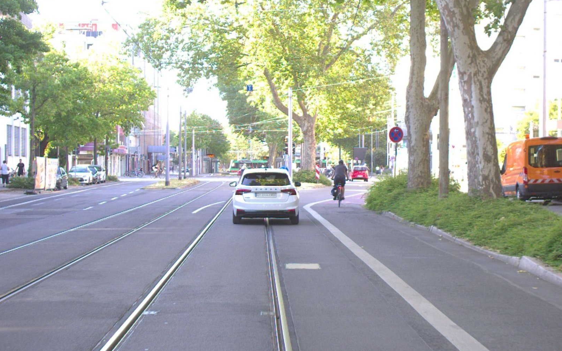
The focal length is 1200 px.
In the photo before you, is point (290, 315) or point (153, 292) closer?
point (290, 315)

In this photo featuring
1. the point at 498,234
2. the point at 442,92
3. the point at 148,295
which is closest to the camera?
the point at 148,295

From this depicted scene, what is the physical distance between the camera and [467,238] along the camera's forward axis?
23.9 metres

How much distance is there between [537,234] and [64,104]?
197 ft

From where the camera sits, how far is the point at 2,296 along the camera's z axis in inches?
525

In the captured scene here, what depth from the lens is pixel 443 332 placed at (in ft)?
35.9

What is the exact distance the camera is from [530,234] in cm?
1934

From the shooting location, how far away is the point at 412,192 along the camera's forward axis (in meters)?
37.2

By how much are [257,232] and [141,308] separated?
1390cm

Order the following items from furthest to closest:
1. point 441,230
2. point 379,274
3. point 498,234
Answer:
point 441,230, point 498,234, point 379,274

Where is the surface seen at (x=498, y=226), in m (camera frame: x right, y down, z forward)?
(4.00, 0.93, 22.15)

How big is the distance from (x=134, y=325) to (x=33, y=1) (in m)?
42.9

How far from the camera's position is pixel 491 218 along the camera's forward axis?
22987mm

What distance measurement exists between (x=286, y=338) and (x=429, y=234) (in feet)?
52.4

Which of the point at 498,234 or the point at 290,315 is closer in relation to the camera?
the point at 290,315

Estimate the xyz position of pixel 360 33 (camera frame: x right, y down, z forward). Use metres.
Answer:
(5.26, -9.38, 79.71)

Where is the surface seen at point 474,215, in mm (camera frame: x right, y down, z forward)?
(4060, 823, 25231)

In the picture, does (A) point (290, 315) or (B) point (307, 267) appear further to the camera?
(B) point (307, 267)

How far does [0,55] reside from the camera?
5091 centimetres

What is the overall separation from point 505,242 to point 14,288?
9859mm

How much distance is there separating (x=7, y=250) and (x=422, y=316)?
10086 millimetres

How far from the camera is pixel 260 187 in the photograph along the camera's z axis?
1178 inches

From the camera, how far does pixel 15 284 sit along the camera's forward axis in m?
14.7
